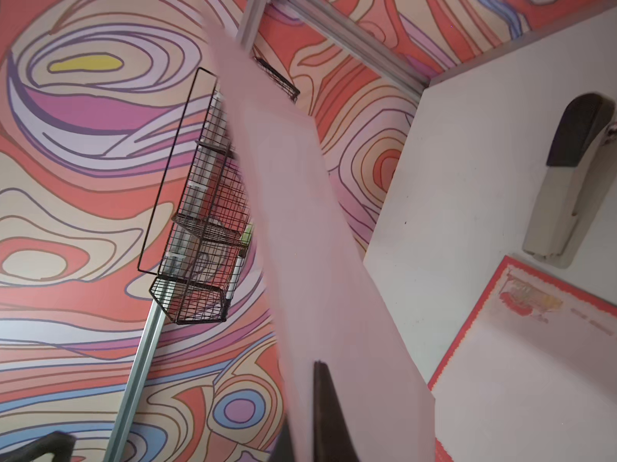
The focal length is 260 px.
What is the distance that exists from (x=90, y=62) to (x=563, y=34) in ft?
2.277

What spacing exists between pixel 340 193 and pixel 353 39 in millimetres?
297

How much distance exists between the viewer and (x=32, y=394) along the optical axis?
49.0 centimetres

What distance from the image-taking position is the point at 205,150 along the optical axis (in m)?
0.488

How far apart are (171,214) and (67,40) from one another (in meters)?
0.289

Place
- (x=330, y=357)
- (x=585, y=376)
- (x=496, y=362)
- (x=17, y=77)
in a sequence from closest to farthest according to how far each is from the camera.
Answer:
(x=330, y=357), (x=585, y=376), (x=496, y=362), (x=17, y=77)

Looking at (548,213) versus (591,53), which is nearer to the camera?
(548,213)

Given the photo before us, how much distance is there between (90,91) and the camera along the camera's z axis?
44.0 centimetres

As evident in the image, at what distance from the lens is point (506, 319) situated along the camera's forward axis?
28.8cm

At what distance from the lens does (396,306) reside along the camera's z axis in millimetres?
452

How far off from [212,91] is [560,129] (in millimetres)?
500

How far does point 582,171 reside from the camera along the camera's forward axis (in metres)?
0.237

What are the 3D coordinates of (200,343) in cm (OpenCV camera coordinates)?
(-22.8, 22.4, 56.1)

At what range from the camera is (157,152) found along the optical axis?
48.4 centimetres

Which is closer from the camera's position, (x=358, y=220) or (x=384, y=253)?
(x=384, y=253)

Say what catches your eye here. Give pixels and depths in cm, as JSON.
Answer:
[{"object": "stapler", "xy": [569, 176], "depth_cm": 24.0}]

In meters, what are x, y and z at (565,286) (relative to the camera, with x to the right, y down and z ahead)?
(0.259, 0.052, 0.249)

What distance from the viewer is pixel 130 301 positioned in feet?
1.685
